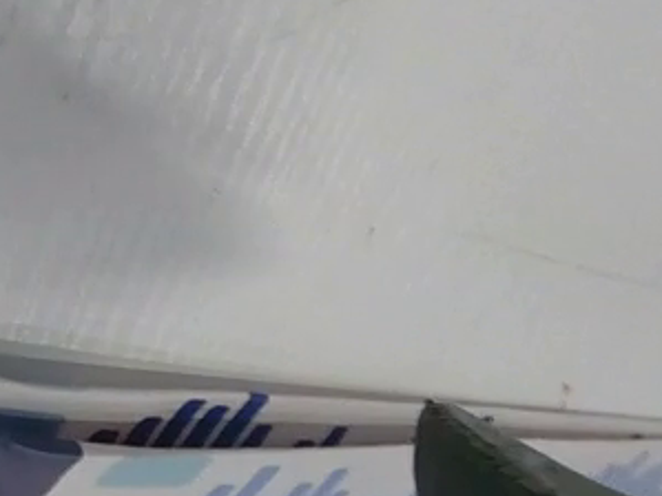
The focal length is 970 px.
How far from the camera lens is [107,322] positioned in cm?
16.5

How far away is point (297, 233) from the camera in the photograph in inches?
7.30

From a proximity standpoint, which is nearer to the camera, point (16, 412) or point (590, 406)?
point (16, 412)

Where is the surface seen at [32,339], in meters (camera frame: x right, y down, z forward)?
(-0.051, 0.015, 0.157)

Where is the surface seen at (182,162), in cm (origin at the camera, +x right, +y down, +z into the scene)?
(-2.5, -1.4, 15.9)

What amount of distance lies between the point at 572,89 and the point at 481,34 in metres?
0.035

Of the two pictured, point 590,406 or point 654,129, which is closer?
point 654,129

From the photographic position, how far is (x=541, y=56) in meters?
0.204

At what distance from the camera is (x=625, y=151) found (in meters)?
0.241

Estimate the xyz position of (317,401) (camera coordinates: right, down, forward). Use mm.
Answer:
(-4, 34, 213)

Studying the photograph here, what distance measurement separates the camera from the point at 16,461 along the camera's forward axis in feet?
0.544

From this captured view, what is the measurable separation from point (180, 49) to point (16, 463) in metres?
0.079

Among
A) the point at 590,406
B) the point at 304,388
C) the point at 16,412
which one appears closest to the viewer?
the point at 16,412

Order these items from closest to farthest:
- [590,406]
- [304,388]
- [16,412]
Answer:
[16,412] → [304,388] → [590,406]

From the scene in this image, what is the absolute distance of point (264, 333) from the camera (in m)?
0.193

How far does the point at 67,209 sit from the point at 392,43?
0.066 meters

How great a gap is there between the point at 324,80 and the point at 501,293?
0.089 m

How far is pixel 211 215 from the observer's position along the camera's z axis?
0.556 ft

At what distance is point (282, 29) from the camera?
0.159 m

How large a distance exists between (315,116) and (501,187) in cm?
6.0

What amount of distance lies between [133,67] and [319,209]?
5.3cm

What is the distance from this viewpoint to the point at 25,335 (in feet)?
0.508
